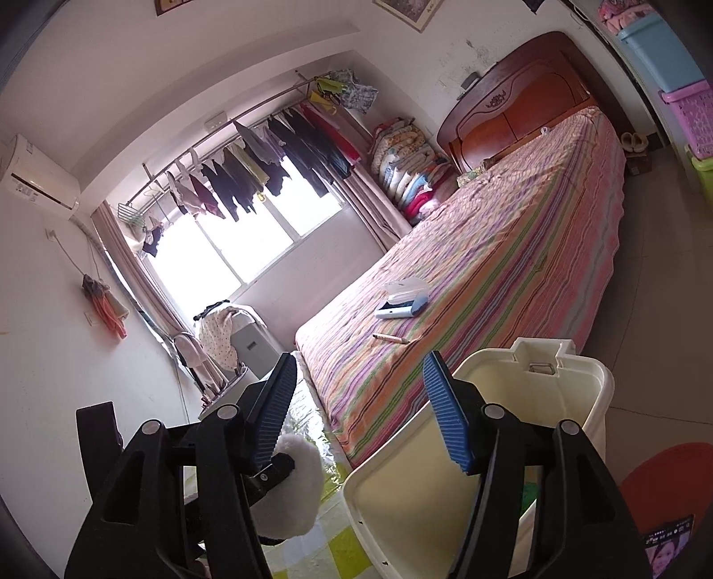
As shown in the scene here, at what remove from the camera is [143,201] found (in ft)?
6.153

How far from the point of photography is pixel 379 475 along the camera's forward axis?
0.722 feet

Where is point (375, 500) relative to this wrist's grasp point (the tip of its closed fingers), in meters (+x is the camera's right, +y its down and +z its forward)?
(0.015, 0.162, 0.076)

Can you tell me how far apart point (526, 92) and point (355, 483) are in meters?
2.171

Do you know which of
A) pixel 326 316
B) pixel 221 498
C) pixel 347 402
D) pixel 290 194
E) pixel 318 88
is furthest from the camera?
pixel 290 194

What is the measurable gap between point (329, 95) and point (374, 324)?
2.685 m

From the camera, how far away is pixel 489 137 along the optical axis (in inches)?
68.79

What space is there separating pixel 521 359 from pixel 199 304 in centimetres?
289.2

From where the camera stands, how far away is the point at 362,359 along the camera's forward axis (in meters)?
0.511

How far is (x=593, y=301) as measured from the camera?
1.687 feet

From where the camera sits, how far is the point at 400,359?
0.407m

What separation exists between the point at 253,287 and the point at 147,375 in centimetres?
168.3

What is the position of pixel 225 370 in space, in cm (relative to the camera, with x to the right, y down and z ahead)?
(-108.8, 64.5, 200.2)

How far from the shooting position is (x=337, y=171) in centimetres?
258.9

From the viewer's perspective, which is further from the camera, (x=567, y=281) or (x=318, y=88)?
(x=318, y=88)

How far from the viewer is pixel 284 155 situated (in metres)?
2.338

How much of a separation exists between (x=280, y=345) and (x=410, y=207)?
6.462 ft

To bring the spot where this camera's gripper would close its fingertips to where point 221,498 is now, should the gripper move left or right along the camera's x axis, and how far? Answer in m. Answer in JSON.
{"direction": "left", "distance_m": 0.030}

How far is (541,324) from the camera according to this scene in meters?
0.460

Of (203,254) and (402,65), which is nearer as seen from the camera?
(402,65)

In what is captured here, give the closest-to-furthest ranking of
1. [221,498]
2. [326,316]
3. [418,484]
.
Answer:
[221,498]
[418,484]
[326,316]

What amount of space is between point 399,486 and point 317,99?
311.4 centimetres

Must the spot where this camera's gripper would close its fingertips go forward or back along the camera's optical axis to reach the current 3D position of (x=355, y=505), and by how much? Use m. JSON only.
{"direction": "forward", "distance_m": 0.061}

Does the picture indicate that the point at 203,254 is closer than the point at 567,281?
No

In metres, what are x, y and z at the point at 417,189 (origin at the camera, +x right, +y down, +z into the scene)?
(0.569, -0.996, 2.479)

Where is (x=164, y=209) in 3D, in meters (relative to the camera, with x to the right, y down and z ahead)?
(-1.862, -0.790, 2.063)

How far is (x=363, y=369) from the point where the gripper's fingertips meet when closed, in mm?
344
